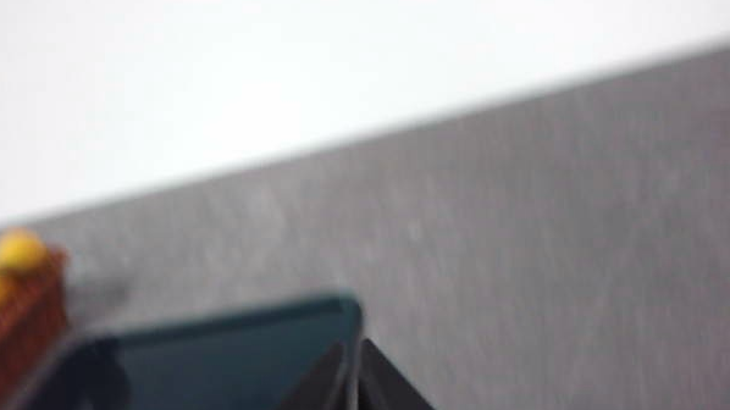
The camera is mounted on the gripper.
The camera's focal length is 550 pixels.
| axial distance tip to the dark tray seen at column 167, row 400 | 0.21 metres. |
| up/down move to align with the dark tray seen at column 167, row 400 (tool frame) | Down 0.18 metres. |
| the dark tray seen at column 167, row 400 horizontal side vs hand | Left. |
